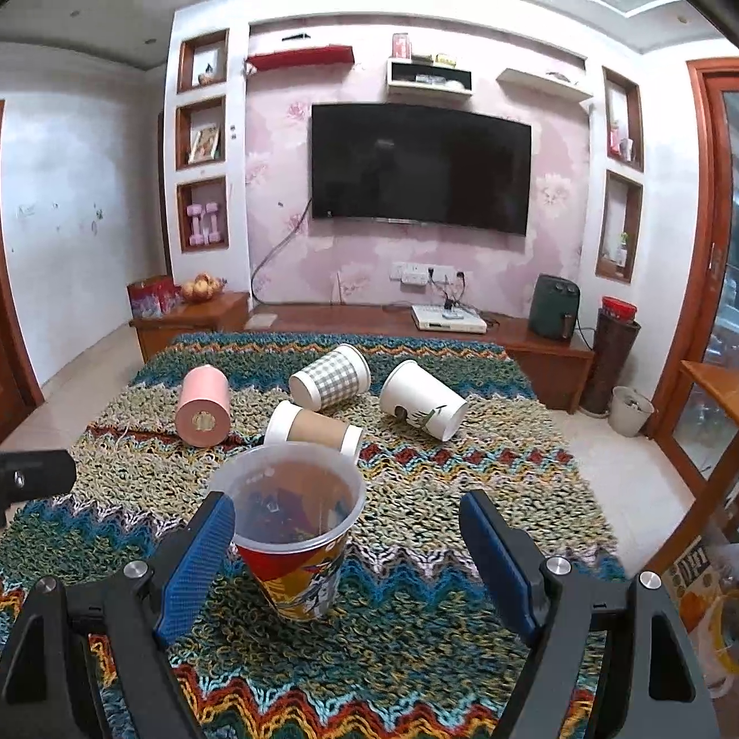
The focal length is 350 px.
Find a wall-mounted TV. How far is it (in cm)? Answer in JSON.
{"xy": [398, 162], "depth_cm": 136.9}
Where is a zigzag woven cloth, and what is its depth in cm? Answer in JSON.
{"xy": [414, 652], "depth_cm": 19.8}
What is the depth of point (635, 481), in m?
1.163
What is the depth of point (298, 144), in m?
1.375
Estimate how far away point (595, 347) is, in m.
1.475
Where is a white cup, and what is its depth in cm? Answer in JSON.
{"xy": [414, 396], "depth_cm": 38.5}
